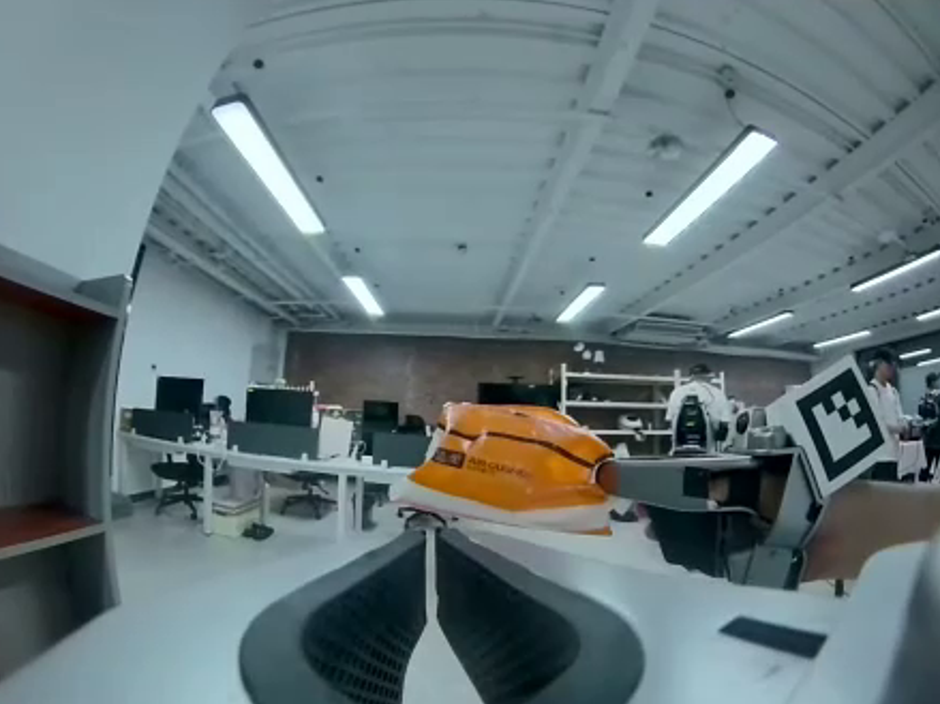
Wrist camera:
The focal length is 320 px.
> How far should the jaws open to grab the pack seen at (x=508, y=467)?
7.8 centimetres.
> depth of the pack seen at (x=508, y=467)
19.5 centimetres.
